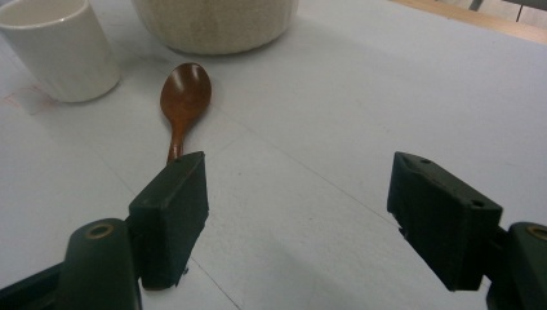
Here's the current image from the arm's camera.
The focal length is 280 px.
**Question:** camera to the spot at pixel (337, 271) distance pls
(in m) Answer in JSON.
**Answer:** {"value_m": 0.152}

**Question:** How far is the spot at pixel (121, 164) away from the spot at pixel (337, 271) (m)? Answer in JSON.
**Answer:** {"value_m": 0.160}

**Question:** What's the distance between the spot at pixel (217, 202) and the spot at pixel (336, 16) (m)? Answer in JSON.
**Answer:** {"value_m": 0.283}

